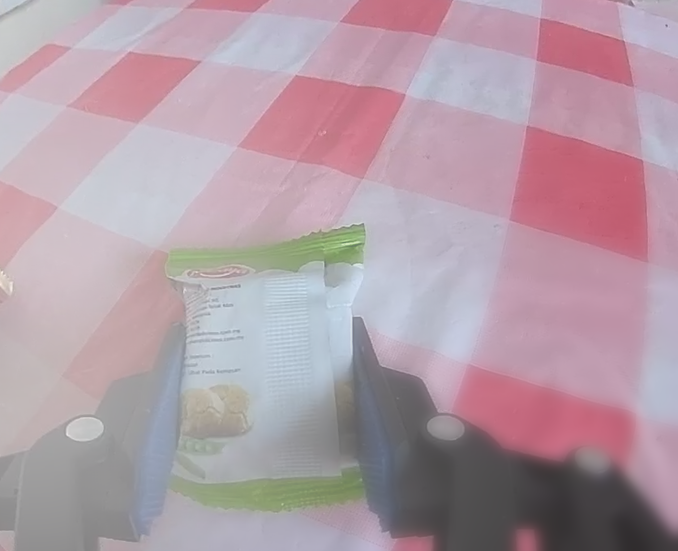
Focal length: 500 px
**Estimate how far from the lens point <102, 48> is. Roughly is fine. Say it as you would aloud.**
twenty-six centimetres

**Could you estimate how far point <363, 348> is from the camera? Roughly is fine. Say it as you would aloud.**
eleven centimetres

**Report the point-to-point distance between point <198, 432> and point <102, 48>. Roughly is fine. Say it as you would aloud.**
twenty-six centimetres

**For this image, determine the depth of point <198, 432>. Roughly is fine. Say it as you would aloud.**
ten centimetres

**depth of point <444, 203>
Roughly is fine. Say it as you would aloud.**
seventeen centimetres

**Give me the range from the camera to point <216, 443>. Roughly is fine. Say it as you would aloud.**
ten centimetres

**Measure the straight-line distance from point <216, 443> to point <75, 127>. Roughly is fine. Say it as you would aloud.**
nineteen centimetres

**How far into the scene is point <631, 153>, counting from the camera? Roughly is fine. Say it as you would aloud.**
eighteen centimetres

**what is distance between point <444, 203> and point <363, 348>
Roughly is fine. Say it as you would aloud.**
eight centimetres

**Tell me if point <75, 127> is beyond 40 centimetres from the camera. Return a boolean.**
false

